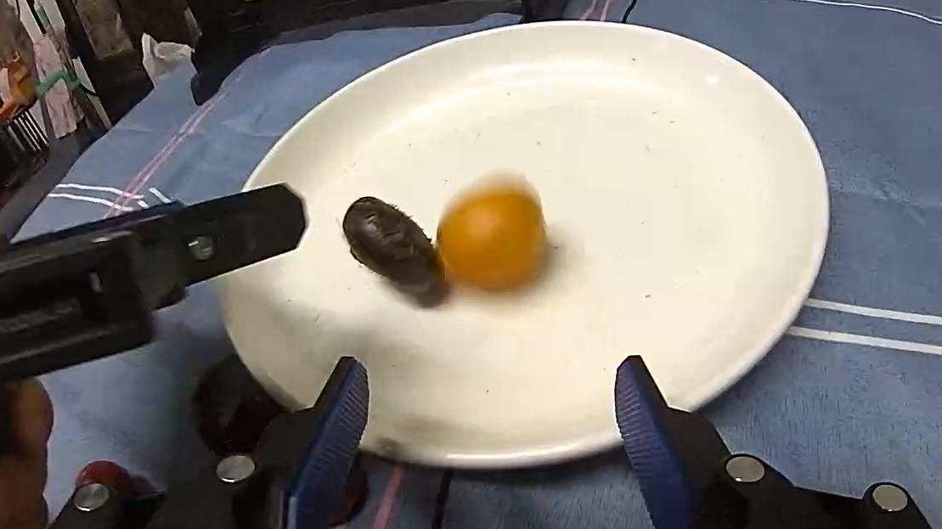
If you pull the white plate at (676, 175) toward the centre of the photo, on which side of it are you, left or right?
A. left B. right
A. left
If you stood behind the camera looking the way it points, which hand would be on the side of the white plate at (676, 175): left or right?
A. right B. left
A. right
